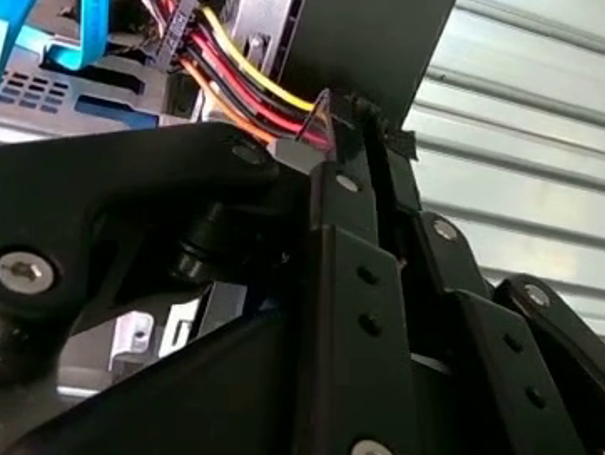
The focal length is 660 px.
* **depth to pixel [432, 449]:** 8.2 cm
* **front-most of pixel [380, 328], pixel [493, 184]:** pixel [380, 328]
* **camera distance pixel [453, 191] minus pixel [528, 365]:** 31.3 cm
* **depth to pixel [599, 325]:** 49.1 cm
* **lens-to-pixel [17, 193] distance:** 7.9 cm
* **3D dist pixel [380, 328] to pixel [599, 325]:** 46.0 cm
